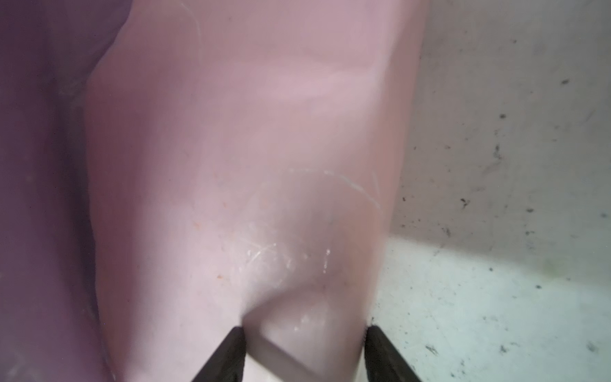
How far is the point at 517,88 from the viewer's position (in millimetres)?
109

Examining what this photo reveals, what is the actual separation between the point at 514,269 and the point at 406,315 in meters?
0.060

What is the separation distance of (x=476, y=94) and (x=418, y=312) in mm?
114

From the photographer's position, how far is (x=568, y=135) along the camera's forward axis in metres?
0.103

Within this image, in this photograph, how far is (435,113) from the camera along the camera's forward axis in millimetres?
121

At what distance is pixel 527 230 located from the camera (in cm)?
11.1

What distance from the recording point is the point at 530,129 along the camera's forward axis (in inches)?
4.26

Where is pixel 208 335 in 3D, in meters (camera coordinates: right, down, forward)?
(-0.047, 0.065, 0.107)

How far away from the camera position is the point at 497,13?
10.9 centimetres

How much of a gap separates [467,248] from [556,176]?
0.156 feet

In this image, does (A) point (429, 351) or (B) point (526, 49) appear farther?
(A) point (429, 351)

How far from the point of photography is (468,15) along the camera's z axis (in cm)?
11.3

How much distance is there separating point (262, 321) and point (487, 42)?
0.152m

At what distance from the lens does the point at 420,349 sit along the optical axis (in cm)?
13.5

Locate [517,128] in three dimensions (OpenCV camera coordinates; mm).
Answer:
(99, -27, 110)

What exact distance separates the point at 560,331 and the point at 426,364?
0.221 ft

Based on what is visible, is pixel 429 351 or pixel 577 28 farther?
pixel 429 351

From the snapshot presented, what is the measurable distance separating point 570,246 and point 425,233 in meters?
0.060

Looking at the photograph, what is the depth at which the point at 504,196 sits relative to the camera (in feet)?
0.373

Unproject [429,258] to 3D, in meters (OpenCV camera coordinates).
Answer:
(0.070, 0.037, 0.129)
